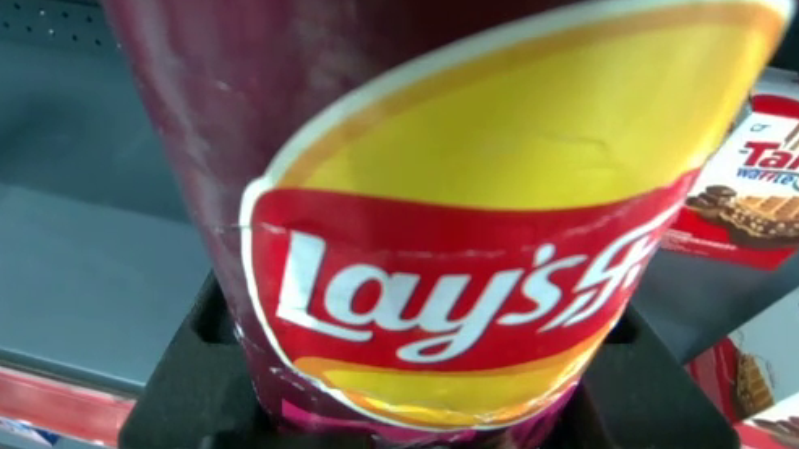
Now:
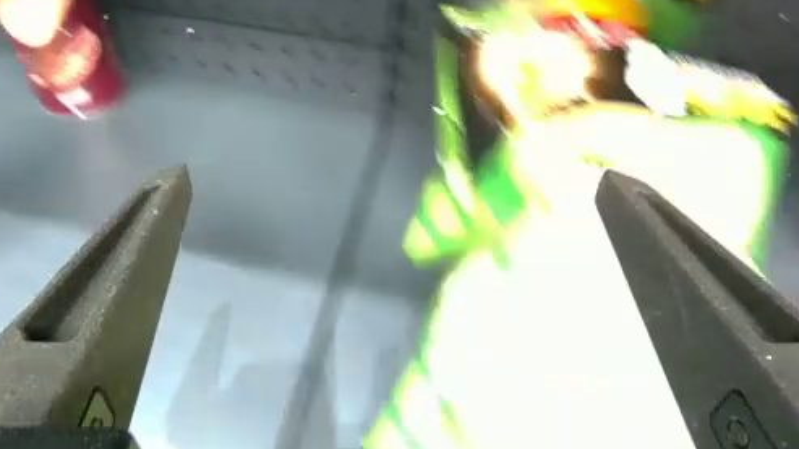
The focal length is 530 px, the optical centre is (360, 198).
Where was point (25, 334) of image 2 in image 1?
on the gripper
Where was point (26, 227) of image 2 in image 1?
out of view
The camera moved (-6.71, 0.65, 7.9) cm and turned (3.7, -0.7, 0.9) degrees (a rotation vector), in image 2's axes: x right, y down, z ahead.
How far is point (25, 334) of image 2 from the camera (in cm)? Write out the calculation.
Match in image 1: it moves with the camera, so can't triangulate
Depth ≈ 7.3 cm
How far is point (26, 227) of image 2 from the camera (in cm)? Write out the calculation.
Match in image 1: out of view, so can't triangulate
Depth ≈ 32.7 cm
